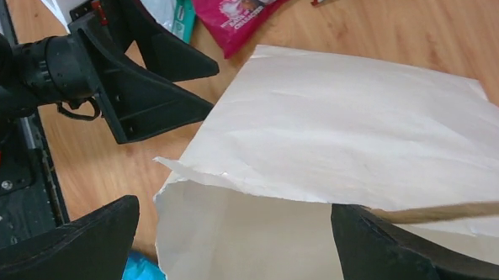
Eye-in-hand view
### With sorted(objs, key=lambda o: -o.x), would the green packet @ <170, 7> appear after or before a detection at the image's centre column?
after

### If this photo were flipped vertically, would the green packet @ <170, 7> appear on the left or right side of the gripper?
left

